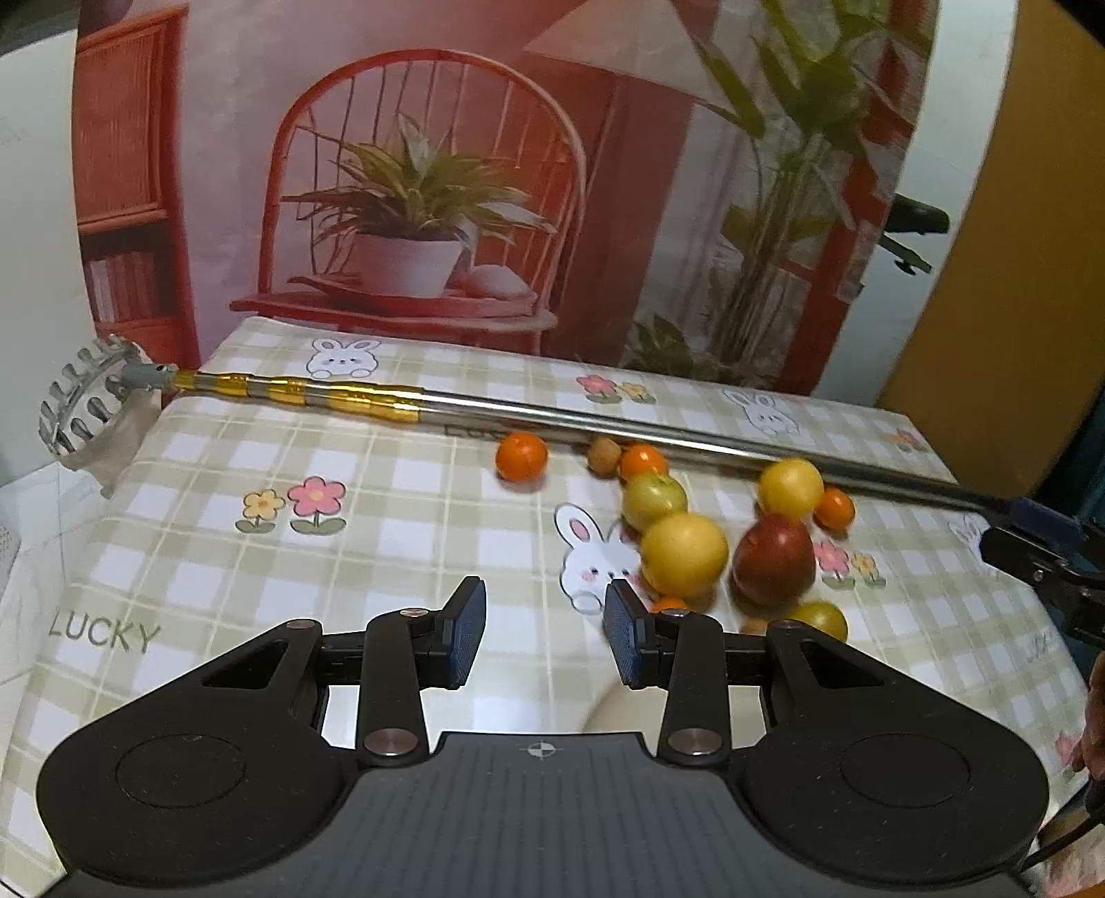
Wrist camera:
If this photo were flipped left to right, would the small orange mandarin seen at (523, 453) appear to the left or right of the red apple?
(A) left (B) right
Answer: (B) right
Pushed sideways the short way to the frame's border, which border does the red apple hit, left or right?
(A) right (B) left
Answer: (A) right
